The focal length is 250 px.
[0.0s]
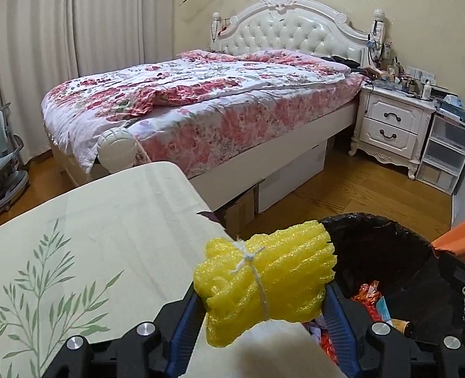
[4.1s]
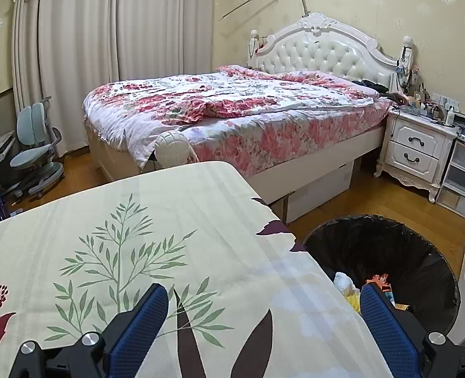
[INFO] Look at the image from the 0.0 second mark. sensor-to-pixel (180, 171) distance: 34.2 centimetres.
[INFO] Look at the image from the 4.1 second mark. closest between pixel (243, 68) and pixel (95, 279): Pixel (95, 279).
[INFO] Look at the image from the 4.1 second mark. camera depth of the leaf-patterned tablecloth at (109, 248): 26.9 centimetres.
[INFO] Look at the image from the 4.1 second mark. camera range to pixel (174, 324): 18.6 centimetres.
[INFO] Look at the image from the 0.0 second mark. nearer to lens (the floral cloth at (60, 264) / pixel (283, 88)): The floral cloth at (60, 264).
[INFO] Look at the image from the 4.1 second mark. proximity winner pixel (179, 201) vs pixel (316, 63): Pixel (179, 201).
